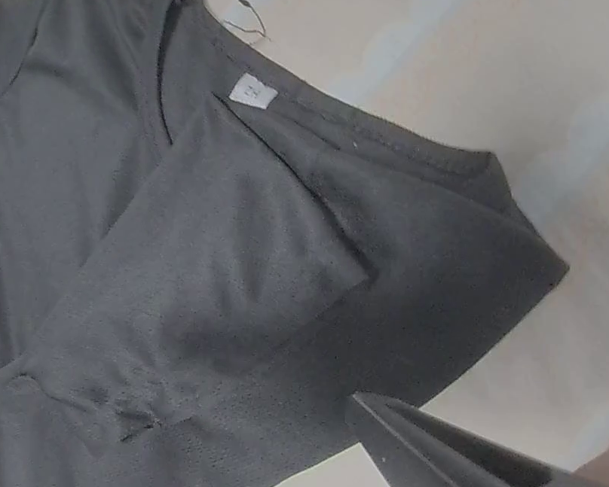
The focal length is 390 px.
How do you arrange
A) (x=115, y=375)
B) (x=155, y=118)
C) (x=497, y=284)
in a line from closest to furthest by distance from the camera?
(x=497, y=284) < (x=115, y=375) < (x=155, y=118)

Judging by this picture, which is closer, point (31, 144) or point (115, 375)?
point (115, 375)

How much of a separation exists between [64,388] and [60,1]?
0.839 ft

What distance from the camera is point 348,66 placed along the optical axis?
0.156 meters

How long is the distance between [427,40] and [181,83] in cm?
11.3

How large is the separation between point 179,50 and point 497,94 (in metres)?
0.145

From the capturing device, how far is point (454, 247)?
12.8 cm

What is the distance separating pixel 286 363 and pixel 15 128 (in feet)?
0.783

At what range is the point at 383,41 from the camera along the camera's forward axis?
6.01 inches

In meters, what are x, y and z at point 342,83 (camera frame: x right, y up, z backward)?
(0.018, 0.064, -0.156)

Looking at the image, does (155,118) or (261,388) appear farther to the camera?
(155,118)

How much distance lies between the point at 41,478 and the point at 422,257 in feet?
0.673

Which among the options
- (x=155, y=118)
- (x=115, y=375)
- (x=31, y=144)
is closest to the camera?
(x=115, y=375)

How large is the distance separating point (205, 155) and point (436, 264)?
9.9cm

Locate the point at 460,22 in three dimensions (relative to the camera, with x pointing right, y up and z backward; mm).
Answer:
(66, 83, -144)

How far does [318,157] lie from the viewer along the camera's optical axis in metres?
0.146

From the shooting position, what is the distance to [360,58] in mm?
155

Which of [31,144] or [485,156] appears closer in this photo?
[485,156]

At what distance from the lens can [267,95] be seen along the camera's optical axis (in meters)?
0.162

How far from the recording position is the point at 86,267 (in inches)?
6.72

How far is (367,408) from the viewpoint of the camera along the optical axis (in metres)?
0.097

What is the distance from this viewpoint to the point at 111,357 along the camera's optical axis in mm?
149

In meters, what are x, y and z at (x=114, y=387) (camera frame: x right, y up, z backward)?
(-0.075, -0.062, -0.145)
